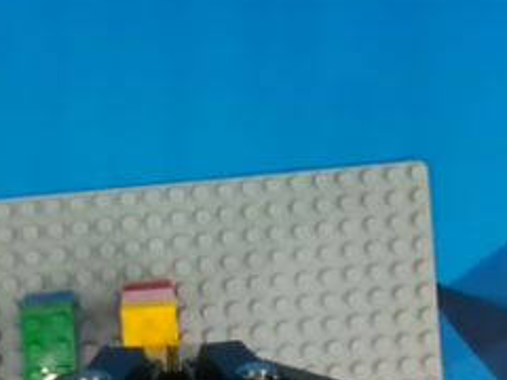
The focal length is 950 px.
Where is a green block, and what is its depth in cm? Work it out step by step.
Position in the image: (45, 315)
Edges: (22, 342), (75, 340)
Span in the image = √((75 − 22)² + (342 − 340)²) = 53 px
True span ≈ 1.6 cm
Depth = focal length × true span ÷ span in the image = 950 × 1.6 ÷ 53 = 28.7 cm
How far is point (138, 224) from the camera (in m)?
0.308
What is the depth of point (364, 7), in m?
0.311
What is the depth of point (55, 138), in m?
0.306
